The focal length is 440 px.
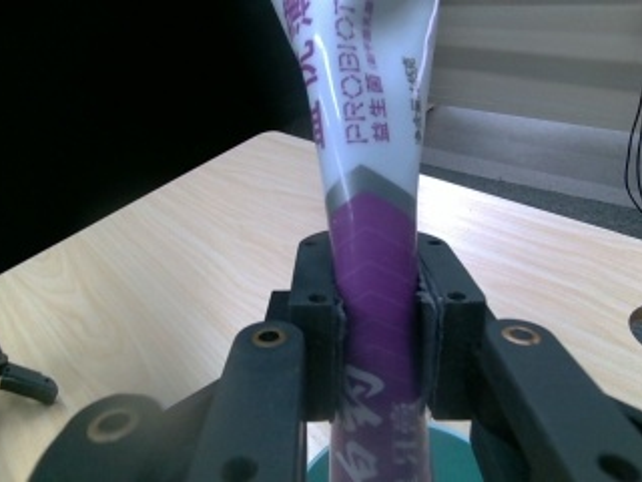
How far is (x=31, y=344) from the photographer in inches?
15.77

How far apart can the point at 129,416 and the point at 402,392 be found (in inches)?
1.91

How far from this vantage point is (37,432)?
32.1 centimetres

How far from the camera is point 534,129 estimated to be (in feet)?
5.05

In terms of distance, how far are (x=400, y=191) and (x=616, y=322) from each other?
29.0 centimetres

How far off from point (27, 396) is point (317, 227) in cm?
28.3

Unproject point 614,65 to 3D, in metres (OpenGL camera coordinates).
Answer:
(0.815, 0.487, -1.182)

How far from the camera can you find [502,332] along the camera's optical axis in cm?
7.1

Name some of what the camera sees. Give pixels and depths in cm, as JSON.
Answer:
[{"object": "tube", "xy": [378, 201], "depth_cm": 8.1}]

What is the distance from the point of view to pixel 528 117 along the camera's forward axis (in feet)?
4.74

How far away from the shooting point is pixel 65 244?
53.0cm

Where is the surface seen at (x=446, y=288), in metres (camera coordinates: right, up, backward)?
(0.023, -0.009, -0.080)

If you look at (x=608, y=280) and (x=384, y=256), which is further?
(x=608, y=280)

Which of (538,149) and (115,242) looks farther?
(538,149)

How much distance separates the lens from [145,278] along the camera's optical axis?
44.5 centimetres

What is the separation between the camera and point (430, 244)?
0.349 ft

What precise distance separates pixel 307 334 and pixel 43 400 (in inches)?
13.58

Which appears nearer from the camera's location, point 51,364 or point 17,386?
point 17,386
